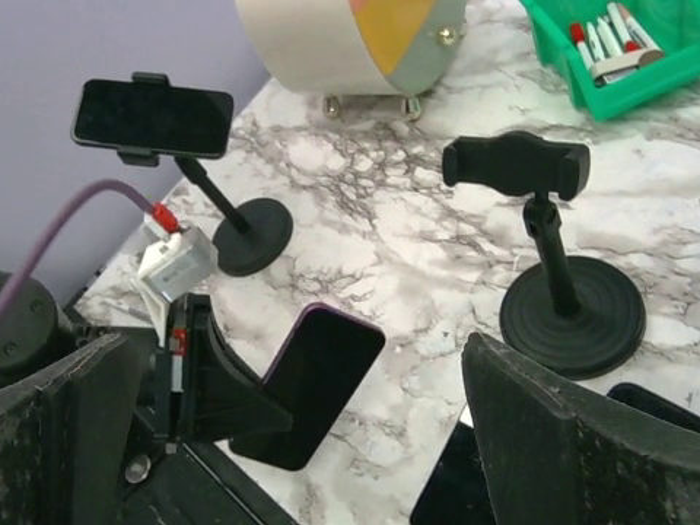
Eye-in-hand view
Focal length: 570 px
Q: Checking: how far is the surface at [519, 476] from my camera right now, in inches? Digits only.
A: 4.2
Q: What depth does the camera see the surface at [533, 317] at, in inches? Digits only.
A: 19.1
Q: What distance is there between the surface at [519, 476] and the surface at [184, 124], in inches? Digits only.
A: 19.3
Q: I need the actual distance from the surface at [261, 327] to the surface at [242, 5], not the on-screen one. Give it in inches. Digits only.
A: 14.3
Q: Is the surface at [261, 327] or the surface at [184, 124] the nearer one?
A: surface at [184, 124]
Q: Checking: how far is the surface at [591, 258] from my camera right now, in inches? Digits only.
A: 19.6
